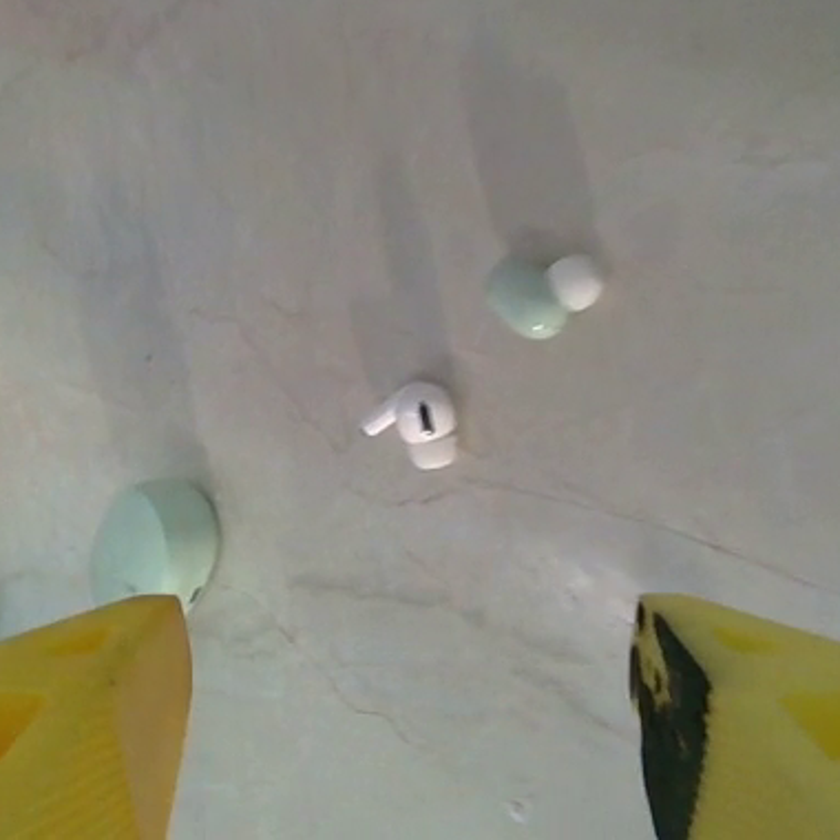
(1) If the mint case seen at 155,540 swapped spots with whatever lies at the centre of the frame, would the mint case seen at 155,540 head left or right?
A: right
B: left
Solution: A
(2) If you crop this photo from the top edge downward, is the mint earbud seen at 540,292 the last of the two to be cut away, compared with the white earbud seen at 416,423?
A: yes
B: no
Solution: B
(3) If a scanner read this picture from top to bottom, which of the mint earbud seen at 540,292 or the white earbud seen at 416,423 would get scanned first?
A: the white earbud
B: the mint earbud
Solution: B
